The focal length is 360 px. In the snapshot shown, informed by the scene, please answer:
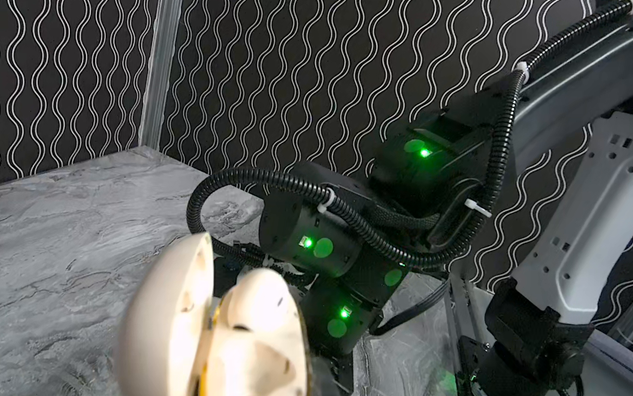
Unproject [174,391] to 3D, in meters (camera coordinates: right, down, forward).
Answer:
(-0.026, 0.032, 0.064)

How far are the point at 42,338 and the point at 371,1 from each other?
69.3 cm

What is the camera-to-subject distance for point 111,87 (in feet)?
2.325

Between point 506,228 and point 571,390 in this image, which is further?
point 506,228

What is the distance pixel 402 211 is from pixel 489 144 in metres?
0.074

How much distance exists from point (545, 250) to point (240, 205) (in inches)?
19.56

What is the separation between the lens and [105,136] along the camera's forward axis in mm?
741

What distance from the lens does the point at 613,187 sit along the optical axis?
15.36 inches

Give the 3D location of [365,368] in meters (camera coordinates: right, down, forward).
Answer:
(0.055, 0.194, 0.477)

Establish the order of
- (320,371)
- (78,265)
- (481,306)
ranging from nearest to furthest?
(320,371), (78,265), (481,306)

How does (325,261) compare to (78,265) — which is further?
(78,265)

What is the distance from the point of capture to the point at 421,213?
281 millimetres

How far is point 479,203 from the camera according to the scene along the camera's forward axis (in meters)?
0.275

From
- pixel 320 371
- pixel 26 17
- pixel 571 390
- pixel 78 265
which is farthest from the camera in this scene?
pixel 571 390

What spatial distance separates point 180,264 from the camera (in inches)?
3.05

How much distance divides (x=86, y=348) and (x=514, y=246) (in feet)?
2.346

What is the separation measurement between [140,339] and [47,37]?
68.8 centimetres

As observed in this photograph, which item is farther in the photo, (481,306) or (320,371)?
(481,306)

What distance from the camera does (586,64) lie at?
0.304m

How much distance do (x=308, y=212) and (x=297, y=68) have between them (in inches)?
22.31

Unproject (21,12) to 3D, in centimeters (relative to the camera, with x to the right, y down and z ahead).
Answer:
(-45.5, -26.8, 48.5)

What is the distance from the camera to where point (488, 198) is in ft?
0.903

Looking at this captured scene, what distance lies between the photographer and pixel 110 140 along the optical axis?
76.0 cm
